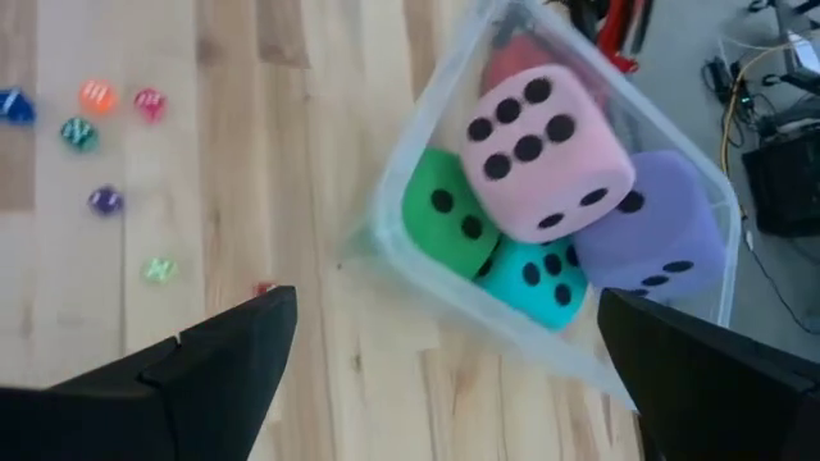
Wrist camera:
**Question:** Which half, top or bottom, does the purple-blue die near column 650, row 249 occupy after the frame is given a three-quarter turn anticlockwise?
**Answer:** bottom

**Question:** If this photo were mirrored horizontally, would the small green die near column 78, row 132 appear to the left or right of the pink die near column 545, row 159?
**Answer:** right

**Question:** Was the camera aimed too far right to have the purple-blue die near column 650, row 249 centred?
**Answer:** no

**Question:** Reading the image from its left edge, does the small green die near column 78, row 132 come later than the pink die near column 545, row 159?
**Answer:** no

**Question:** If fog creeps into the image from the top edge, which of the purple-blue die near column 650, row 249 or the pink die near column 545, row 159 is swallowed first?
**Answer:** the pink die

